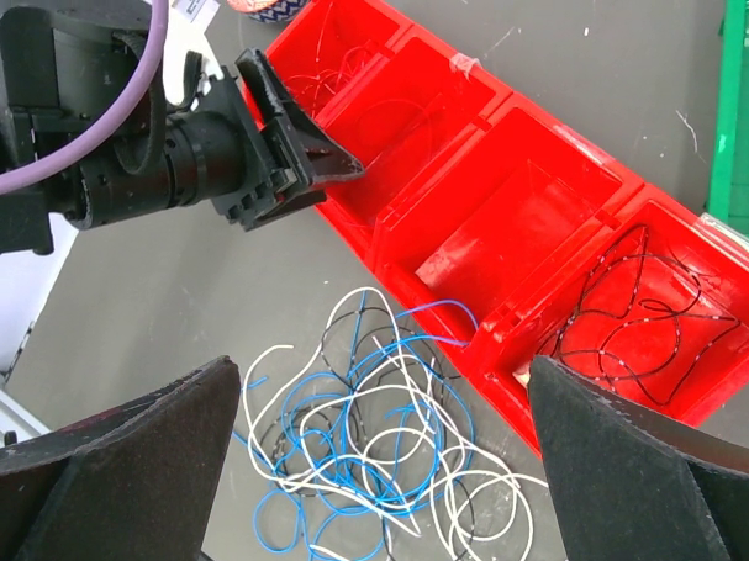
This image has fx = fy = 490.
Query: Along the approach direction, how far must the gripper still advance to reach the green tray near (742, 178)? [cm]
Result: ~21.8 cm
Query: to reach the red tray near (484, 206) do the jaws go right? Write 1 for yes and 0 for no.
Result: 1
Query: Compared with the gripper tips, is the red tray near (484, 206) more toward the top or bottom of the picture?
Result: top
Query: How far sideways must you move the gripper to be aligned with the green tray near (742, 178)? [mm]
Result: right by 264 mm
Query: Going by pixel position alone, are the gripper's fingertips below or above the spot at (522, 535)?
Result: above
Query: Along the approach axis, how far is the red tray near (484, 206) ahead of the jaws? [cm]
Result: ~25.8 cm
